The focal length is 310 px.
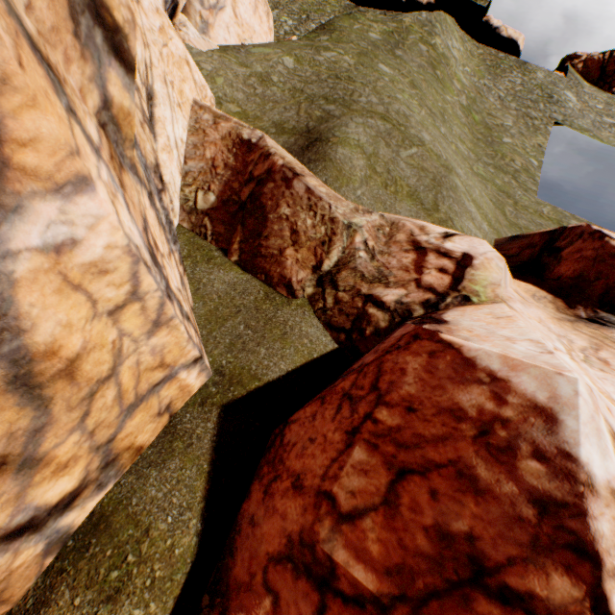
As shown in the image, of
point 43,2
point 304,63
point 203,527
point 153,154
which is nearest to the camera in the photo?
point 43,2

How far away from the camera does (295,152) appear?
41.7ft

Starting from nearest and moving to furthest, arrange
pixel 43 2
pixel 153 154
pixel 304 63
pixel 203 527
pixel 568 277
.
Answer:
1. pixel 43 2
2. pixel 203 527
3. pixel 153 154
4. pixel 568 277
5. pixel 304 63

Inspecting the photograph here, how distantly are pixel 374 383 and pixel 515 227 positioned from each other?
49.7 ft

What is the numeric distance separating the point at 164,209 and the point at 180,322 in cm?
345

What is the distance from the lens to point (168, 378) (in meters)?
5.95

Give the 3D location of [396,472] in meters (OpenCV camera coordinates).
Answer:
(1.15, 2.14, 3.99)

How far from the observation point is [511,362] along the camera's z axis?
13.8ft

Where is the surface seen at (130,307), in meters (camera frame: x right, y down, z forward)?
(-2.61, 0.01, 4.52)

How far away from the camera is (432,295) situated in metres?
7.75

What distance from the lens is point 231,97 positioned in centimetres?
1500

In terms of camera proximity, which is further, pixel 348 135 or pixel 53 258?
pixel 348 135

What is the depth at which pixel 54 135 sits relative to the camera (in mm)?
2963

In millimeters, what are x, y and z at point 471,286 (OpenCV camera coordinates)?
(4123, -520, 7738)

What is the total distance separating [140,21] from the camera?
8961 mm

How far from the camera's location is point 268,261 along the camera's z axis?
29.9 feet

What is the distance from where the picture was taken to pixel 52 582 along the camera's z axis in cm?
453

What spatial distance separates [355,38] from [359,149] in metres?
17.2

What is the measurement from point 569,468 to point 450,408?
1.28 meters

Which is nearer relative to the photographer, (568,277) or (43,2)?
(43,2)

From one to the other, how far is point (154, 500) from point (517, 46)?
94779 millimetres

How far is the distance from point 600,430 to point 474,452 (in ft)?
4.50
